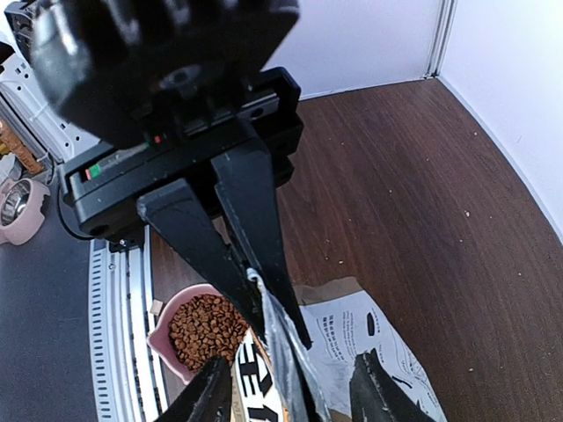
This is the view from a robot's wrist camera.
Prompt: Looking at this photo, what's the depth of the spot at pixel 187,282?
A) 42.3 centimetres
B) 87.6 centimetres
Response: A) 42.3 centimetres

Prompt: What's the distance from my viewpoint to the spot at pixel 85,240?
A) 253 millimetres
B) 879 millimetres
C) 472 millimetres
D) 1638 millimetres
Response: C) 472 millimetres

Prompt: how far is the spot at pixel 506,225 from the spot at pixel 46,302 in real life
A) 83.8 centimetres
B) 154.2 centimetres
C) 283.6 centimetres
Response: A) 83.8 centimetres

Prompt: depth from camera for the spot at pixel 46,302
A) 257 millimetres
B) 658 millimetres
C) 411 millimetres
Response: C) 411 millimetres

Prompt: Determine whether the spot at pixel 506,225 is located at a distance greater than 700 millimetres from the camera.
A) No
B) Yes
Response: A) No

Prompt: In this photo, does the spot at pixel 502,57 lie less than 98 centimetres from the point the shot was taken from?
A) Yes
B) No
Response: A) Yes

